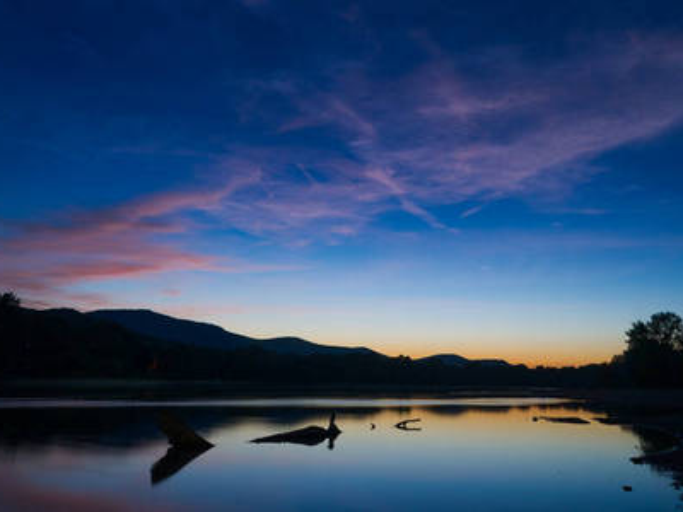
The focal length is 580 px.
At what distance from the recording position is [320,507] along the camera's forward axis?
1898cm

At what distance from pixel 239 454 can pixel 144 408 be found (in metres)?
35.6

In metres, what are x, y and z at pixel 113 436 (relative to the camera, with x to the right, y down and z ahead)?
(-14.30, 11.42, 37.89)

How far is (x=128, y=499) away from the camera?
20420 millimetres

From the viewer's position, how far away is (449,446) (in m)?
34.9

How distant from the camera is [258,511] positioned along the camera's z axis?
736 inches

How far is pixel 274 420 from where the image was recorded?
51.8m

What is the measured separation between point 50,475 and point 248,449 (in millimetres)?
10365

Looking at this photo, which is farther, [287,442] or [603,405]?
[603,405]

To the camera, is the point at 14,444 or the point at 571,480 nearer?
the point at 571,480

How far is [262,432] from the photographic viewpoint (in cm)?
4122

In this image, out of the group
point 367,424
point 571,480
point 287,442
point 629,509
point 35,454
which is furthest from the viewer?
point 367,424

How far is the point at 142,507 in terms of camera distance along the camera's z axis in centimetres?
1925

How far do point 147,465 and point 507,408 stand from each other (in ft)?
178

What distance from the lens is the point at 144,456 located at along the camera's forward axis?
2965cm

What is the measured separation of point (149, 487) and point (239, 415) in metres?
34.0

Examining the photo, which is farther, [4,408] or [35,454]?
[4,408]

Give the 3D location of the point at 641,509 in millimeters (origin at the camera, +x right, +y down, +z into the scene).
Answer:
(9313, 7874, 17203)

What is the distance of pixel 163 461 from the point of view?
1108 inches

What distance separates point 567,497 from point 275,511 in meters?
10.2

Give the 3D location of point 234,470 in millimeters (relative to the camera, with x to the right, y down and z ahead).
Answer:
(-4652, 9505, 26071)

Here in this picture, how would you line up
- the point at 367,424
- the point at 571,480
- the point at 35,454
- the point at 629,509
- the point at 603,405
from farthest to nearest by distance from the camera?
the point at 603,405
the point at 367,424
the point at 35,454
the point at 571,480
the point at 629,509

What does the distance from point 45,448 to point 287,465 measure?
1365cm
